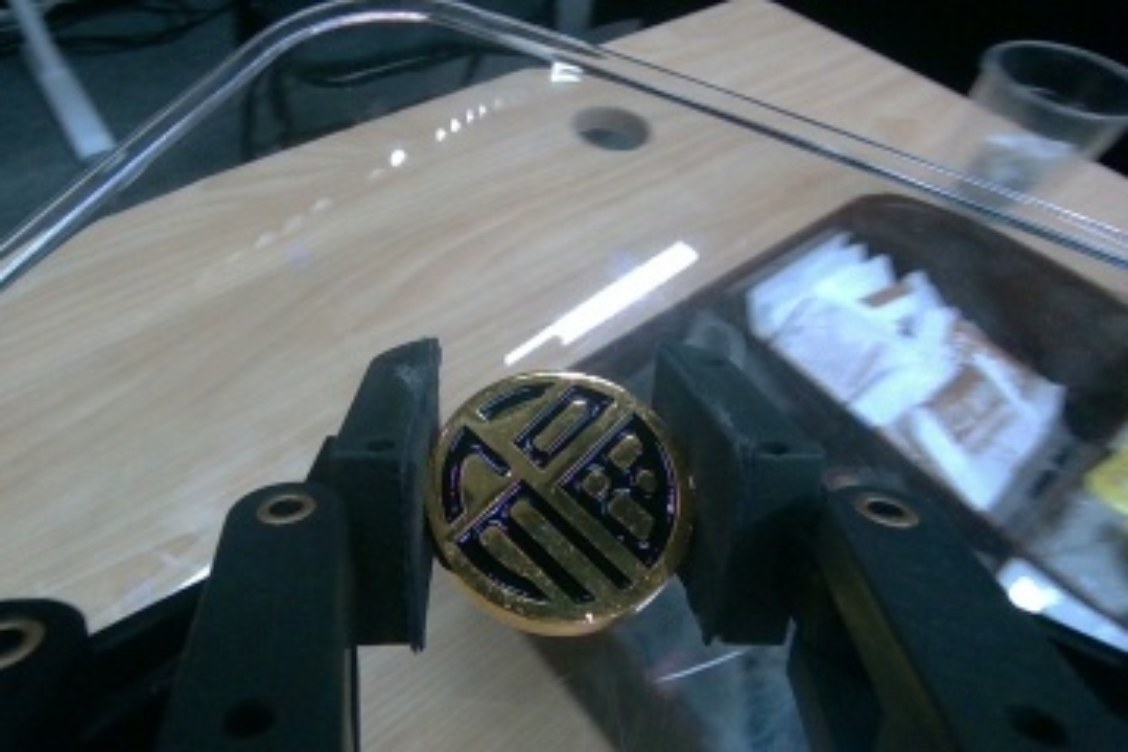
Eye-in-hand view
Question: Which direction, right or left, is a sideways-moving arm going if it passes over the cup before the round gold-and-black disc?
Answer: Left

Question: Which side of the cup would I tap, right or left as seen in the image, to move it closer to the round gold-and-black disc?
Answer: Right

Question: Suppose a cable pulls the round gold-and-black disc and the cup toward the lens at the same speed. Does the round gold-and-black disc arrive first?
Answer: Yes

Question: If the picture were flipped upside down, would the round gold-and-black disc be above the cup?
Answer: Yes

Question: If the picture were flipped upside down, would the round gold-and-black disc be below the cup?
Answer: No

